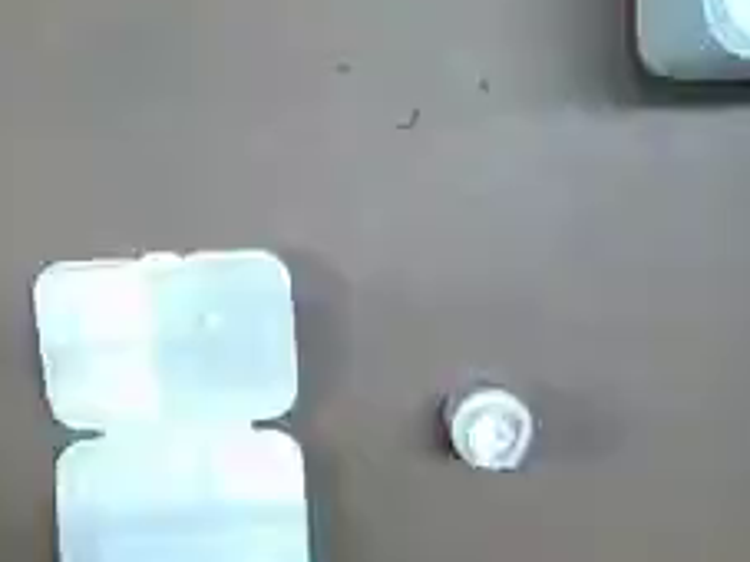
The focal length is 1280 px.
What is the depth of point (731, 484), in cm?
57.7
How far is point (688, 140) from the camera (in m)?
0.551
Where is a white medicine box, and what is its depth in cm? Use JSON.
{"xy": [170, 352], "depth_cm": 55.2}
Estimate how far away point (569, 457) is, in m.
0.577
